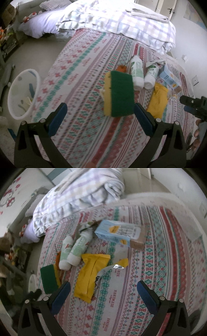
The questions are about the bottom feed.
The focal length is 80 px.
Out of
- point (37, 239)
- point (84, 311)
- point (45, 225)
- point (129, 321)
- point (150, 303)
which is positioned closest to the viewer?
point (150, 303)

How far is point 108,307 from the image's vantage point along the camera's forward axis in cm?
15.7

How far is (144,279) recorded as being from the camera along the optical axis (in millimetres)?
150

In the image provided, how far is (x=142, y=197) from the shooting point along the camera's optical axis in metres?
0.218

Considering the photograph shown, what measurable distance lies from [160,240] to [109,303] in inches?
7.74

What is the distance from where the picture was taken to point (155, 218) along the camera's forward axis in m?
0.181

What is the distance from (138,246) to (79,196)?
0.265 meters

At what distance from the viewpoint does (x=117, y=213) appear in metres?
0.235

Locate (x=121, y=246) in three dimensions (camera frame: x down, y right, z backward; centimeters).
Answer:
(-3.1, 4.4, -19.4)

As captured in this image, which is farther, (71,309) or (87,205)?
(87,205)

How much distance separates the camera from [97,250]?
0.216m

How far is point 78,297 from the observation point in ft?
0.588

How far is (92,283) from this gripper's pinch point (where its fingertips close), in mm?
52

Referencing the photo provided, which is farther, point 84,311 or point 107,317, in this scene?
point 84,311

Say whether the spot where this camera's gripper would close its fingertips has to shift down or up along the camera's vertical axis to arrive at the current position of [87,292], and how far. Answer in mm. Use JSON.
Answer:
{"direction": "down", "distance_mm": 40}

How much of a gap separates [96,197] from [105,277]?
262mm

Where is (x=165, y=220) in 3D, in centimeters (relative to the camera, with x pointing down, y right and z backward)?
(-11.5, 18.3, -16.7)

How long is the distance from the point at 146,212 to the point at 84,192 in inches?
8.62

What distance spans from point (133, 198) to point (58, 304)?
366 millimetres

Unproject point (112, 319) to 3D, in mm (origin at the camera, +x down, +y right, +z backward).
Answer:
(137, 18, -144)

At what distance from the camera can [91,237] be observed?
215 millimetres

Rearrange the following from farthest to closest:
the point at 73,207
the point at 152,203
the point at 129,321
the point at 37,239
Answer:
1. the point at 37,239
2. the point at 73,207
3. the point at 152,203
4. the point at 129,321

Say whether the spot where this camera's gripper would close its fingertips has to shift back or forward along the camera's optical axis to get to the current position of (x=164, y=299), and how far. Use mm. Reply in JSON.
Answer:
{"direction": "back", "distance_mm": 72}

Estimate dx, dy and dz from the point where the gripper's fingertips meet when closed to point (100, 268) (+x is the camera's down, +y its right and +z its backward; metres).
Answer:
(-0.015, -0.009, -0.046)

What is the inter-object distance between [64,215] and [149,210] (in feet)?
1.086

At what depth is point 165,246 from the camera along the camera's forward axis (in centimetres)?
15.2

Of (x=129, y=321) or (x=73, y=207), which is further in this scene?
(x=73, y=207)
